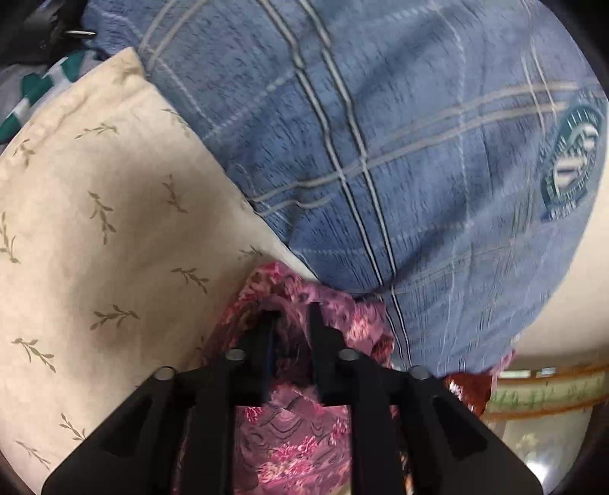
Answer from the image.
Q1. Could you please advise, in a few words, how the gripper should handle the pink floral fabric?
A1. Pinch a fold gently; avoid snagging.

Q2. distance from camera to the spot at pixel (165, 218)?
A2. 11.8 cm.

Q3. From the camera's point of view, is the spot located at (95, 228) or the spot located at (380, 152) farther away?
A3. The spot located at (380, 152).

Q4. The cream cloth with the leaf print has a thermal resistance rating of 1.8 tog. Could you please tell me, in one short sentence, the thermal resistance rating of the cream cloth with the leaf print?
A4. Its thermal resistance rating is 1.8 tog.

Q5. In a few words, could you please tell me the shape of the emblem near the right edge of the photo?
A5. Rounded, like an oval badge.

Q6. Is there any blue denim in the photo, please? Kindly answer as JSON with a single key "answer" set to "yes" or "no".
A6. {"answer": "yes"}

